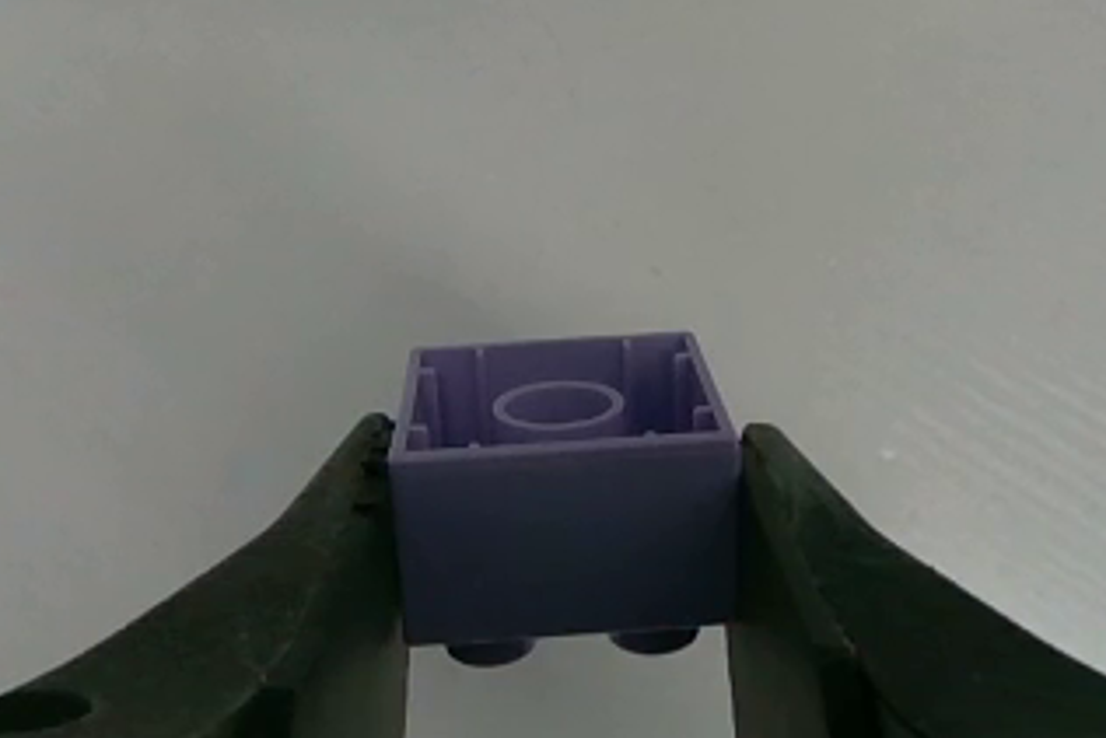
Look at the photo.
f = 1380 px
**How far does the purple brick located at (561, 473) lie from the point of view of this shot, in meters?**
0.12 meters.

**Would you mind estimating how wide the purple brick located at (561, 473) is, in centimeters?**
3 centimeters.

